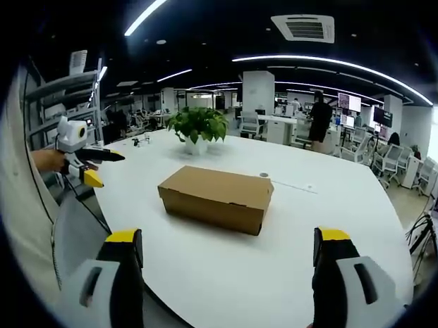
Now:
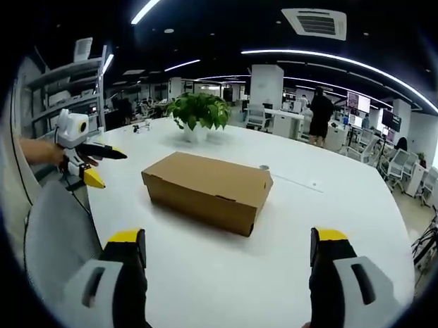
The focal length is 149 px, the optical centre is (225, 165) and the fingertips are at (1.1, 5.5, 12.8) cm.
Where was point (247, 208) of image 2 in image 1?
[256, 211]
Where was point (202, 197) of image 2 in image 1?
[214, 205]
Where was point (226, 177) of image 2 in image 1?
[235, 186]
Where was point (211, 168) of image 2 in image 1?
[220, 180]
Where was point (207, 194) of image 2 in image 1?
[221, 202]
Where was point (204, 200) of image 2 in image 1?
[217, 207]
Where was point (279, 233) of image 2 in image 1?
[283, 231]
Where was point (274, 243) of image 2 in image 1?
[279, 239]
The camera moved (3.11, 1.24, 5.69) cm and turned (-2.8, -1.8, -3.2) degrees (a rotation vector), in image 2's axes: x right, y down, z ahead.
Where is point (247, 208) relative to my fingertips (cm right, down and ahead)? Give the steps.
In image 1: (256, 211)
Lens distortion: too large to triangulate
Estimated depth ≈ 25.5 cm
Right of the camera ≈ 3.8 cm
Down from the camera ≈ 7.6 cm
From the fingertips = (right, down, depth) − fingertips = (3.8, 7.6, 25.5) − (1.1, 5.5, 12.8) = (2.7, 2.1, 12.7) cm
Between the fingers? no
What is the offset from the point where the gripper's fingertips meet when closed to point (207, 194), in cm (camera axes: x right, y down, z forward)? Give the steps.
In image 1: (221, 202)
Lens distortion: small
With the camera's turn undone = (221, 202) rotated by (2.8, 1.8, 3.2) degrees = (224, 194)
Disparity in x = 224 − 207 = 17 px
Pixels from centre = 224 − 225 = -1 px
Depth = (focal length × move right − pixels from centre × move ahead) ÷ disparity = (149 × 3.11 − (-1) × 5.69) ÷ 17 = (463.39 − (-5.69)) ÷ 17 = 469.08 ÷ 17 = 27.6 cm
Right of the camera = (x − centre x) × depth ÷ focal length = (207 − 225) × 27.6 ÷ 149 = -3.3 cm
Down from the camera = (y − centre y) × depth ÷ focal length = (194 − 165) × 27.6 ÷ 149 = 5.4 cm
From the fingertips = (right, down, depth) − fingertips = (-3.3, 5.4, 27.6) − (1.1, 5.5, 12.8) = (-4.4, -0.1, 14.8) cm
Between the fingers? no
